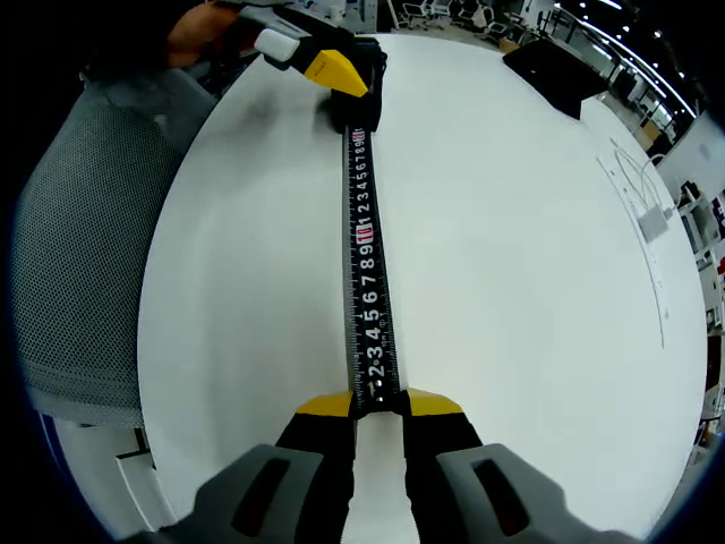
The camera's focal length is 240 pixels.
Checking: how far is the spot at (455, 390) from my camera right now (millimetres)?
approximately 122 mm

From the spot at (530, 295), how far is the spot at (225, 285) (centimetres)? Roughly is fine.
approximately 21 cm

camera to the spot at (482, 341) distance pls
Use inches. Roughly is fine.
approximately 5 in

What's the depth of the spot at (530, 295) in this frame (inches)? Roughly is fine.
approximately 6 in

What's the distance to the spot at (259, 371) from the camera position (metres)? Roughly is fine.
approximately 0.13 m

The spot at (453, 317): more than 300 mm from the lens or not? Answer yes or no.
no

